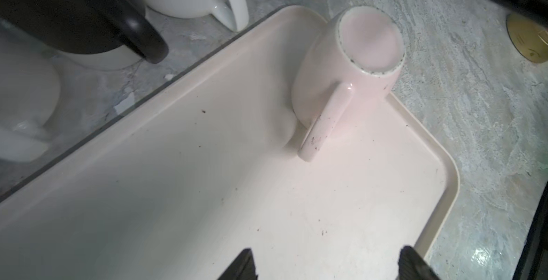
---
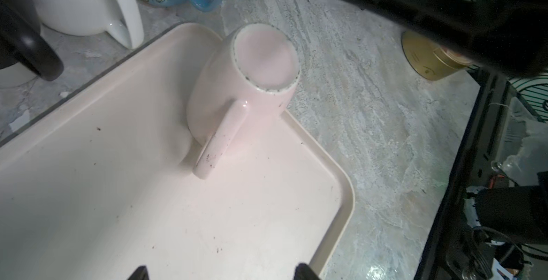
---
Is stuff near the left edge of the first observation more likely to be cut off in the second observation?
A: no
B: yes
B

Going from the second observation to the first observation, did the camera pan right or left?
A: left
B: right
A

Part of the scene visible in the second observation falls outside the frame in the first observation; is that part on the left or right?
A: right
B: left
A

